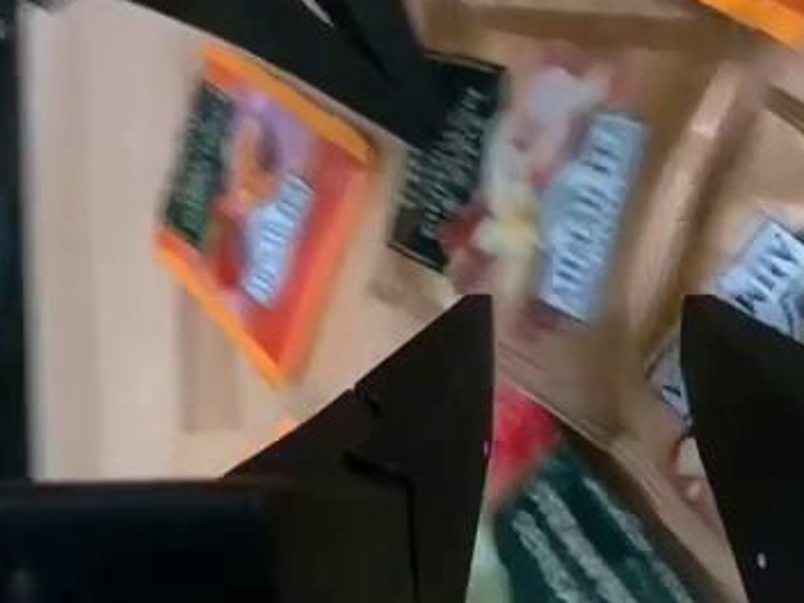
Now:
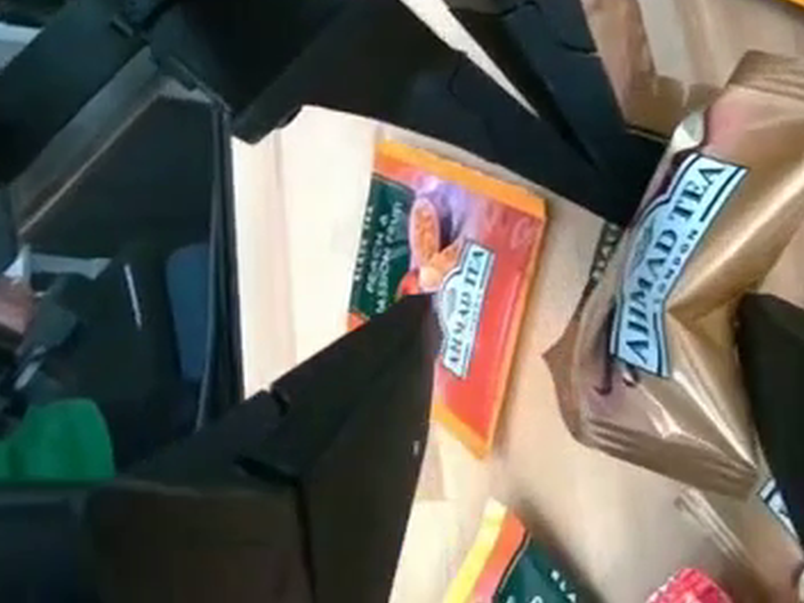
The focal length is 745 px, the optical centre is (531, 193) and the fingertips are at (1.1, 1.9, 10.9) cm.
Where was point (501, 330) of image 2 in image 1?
[312, 260]
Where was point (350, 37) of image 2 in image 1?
out of view
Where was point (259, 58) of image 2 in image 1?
out of view
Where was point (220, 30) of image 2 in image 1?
out of view
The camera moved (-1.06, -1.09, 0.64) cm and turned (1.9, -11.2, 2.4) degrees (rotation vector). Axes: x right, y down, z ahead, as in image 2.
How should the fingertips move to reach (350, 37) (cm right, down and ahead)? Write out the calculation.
Same point in image 1: out of view, so can't triangulate
Depth ≈ 11.1 cm
Right of the camera = (x - centre x) · depth / focal length = (350 - 531) · 11.1 / 745 = -2.7 cm
Down from the camera = (y - centre y) · depth / focal length = (37 - 193) · 11.1 / 745 = -2.3 cm
Offset = (right, down, depth) - fingertips = (-2.7, -2.3, 11.1) - (1.1, 1.9, 10.9) = (-3.8, -4.2, 0.2) cm
If I closed now, would that point be between the fingertips? no
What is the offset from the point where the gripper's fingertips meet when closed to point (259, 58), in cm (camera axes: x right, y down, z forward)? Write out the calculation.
Same point in image 1: out of view, so can't triangulate
Depth ≈ 10.7 cm
Right of the camera = (x - centre x) · depth / focal length = (259 - 531) · 10.7 / 745 = -3.9 cm
Down from the camera = (y - centre y) · depth / focal length = (58 - 193) · 10.7 / 745 = -1.9 cm
Offset = (right, down, depth) - fingertips = (-3.9, -1.9, 10.7) - (1.1, 1.9, 10.9) = (-5.0, -3.8, -0.2) cm
If I closed now, would that point be between the fingertips? no
